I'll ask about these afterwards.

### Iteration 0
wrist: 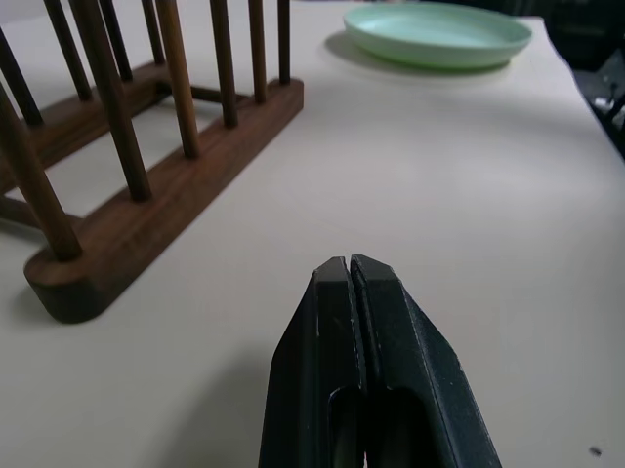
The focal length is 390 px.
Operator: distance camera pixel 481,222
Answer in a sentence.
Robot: Relative to the camera, pixel 481,222 sits at a depth of 17.7 cm.
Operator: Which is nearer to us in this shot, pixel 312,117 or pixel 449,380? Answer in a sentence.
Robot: Comparing pixel 312,117 with pixel 449,380, the nearer to the camera is pixel 449,380.
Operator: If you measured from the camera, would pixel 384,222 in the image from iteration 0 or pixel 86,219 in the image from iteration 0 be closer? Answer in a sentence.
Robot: Of pixel 384,222 in the image from iteration 0 and pixel 86,219 in the image from iteration 0, the shallower in depth is pixel 86,219 in the image from iteration 0.
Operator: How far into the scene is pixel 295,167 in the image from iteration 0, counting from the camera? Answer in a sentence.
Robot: From the lens, pixel 295,167 in the image from iteration 0 is about 20.7 cm away.

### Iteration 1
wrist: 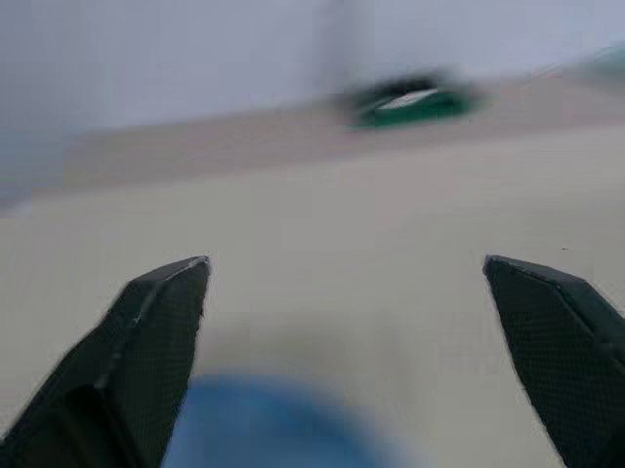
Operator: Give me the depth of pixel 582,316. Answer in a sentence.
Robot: Measured from the camera, pixel 582,316 is 6.7 cm away.
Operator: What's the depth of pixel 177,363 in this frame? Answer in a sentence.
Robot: Pixel 177,363 lies at roughly 7.9 cm from the camera.
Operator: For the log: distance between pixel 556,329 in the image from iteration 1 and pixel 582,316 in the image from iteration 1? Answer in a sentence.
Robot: The distance from pixel 556,329 in the image from iteration 1 to pixel 582,316 in the image from iteration 1 is 0.7 cm.

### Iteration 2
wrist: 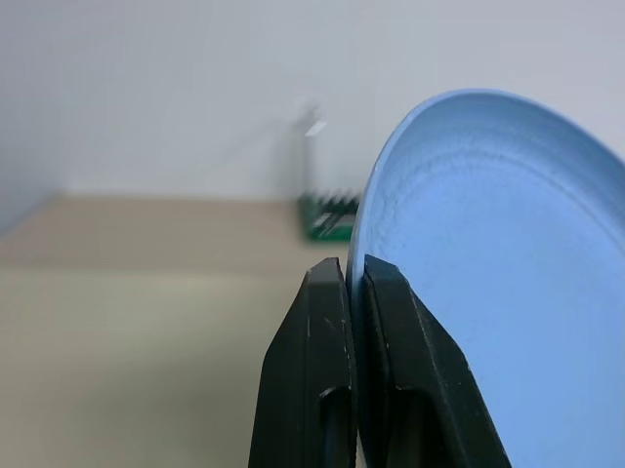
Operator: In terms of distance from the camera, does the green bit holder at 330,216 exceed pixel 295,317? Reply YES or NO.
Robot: YES
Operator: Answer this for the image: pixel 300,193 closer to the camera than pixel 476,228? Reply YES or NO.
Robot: NO
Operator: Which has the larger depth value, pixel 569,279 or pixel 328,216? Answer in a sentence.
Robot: Looking at pixel 569,279 and pixel 328,216, the one further back is pixel 328,216.
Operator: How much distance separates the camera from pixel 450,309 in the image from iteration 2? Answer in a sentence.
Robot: Looking through the camera, pixel 450,309 in the image from iteration 2 is about 12.6 cm away.
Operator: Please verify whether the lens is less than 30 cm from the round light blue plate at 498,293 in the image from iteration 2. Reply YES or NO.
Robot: YES
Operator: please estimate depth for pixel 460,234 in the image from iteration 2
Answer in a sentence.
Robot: Looking through the camera, pixel 460,234 in the image from iteration 2 is about 14.3 cm away.
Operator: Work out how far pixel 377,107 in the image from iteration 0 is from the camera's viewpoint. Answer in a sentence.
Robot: Looking through the camera, pixel 377,107 in the image from iteration 0 is about 27.4 cm away.
